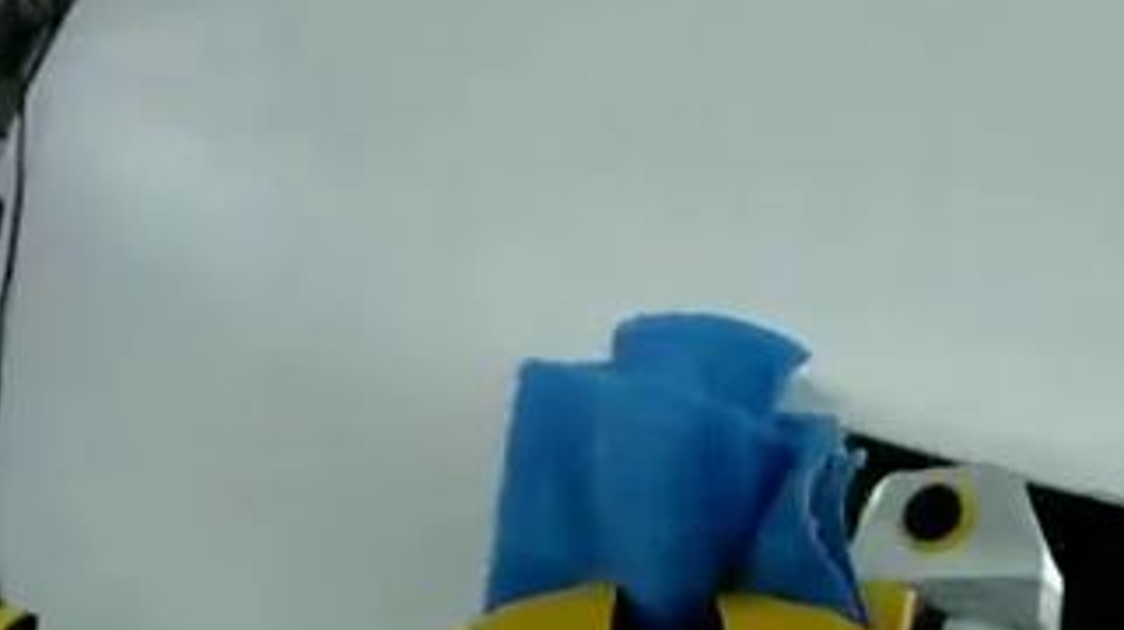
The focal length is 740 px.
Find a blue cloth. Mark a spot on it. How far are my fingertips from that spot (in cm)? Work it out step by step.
Where the fingertips would meet: pixel (694, 562), depth ≈ 12.8 cm
Blue cloth: pixel (663, 481), depth ≈ 10.7 cm
Ahead = object depth - fingertip depth = 10.7 - 12.8 = -2.1 cm
Right of the fingertips ≈ -0.7 cm
Down from the fingertips ≈ -2.2 cm
Distance = √(ahead² + right² + down²) = √((-2.1)² + (-0.7)² + (-2.2)²) = 3.1 cm
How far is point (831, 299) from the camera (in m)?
0.14
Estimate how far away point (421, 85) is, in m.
0.21
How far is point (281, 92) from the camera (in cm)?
24.5
